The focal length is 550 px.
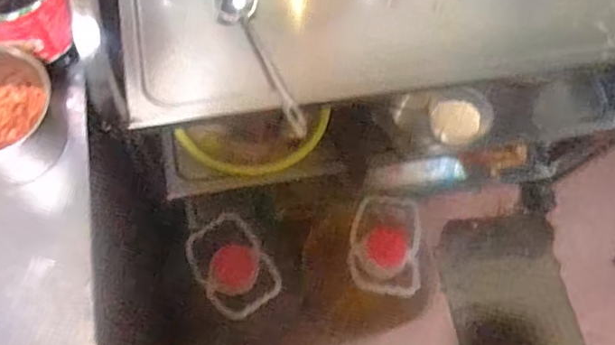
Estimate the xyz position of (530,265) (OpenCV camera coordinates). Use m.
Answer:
(0.570, 0.238, 1.429)

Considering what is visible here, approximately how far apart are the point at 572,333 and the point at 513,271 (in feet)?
0.635

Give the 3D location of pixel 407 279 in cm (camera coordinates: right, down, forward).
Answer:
(17.2, 18.4, 95.8)

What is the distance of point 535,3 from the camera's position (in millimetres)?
1076

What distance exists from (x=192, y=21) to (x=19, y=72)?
14.77 inches

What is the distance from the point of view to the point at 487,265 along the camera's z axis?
4.751 feet

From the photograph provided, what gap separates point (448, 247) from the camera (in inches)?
57.54

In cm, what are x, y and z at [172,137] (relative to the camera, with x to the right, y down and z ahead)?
(-23.0, -6.0, 92.6)

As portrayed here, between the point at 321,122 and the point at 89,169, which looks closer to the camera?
the point at 89,169

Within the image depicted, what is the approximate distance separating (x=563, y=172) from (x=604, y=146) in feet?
0.464

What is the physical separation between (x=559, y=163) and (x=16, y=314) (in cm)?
121.9

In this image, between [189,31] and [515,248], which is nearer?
[189,31]

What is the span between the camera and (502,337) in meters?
1.405

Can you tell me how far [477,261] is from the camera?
145.1 cm

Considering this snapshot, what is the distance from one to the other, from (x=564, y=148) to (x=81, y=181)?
43.16 inches

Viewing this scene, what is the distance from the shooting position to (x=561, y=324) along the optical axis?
54.56 inches

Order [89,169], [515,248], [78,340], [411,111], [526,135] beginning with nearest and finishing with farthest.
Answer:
[78,340], [89,169], [411,111], [526,135], [515,248]

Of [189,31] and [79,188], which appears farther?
[189,31]

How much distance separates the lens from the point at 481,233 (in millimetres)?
1461

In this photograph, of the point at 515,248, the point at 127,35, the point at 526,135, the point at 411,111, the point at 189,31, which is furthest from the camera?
the point at 515,248

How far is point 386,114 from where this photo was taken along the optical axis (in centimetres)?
108.4

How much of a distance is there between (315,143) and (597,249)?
3.231 feet

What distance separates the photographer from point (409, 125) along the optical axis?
1090 millimetres
